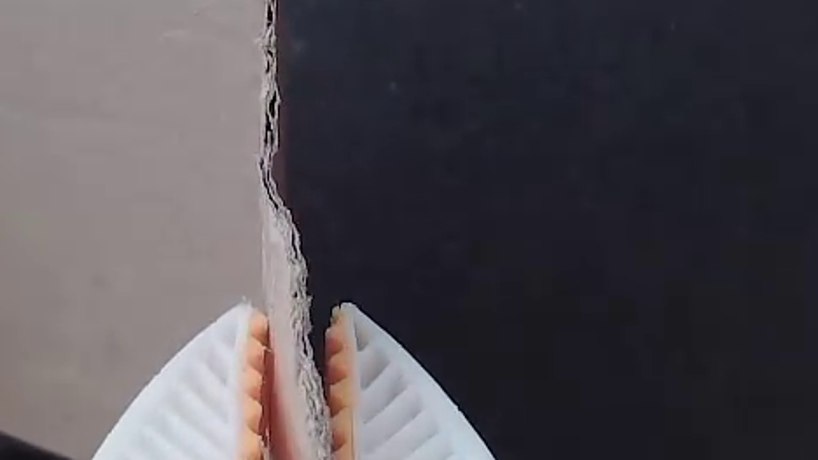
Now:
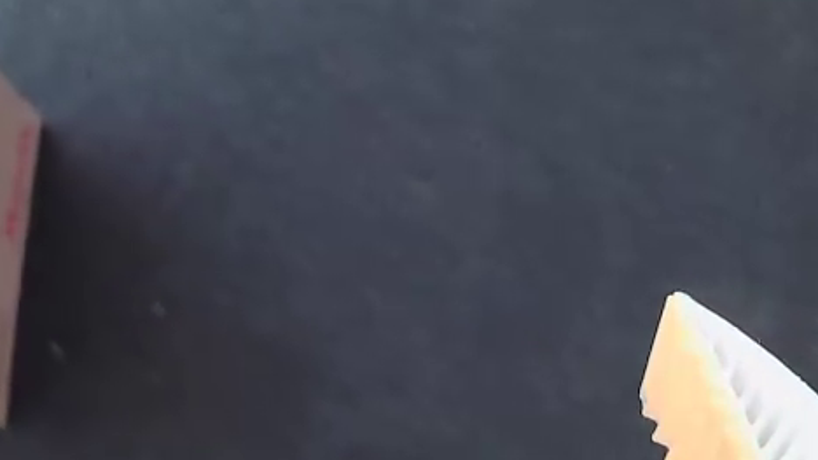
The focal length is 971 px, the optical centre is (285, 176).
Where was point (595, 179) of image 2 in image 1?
out of view
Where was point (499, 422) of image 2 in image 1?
out of view
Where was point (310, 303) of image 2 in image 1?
out of view
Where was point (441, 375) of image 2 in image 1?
out of view
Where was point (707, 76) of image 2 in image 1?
out of view
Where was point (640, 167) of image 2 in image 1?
out of view
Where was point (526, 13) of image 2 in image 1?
out of view
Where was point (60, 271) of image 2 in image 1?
out of view
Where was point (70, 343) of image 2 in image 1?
out of view
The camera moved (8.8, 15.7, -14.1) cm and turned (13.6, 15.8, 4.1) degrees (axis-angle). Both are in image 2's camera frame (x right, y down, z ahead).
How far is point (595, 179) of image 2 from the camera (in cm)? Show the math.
Same point in image 1: out of view, so can't triangulate
Estimated depth ≈ 36.0 cm
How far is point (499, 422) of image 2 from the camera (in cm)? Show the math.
Same point in image 1: out of view, so can't triangulate
Estimated depth ≈ 33.5 cm
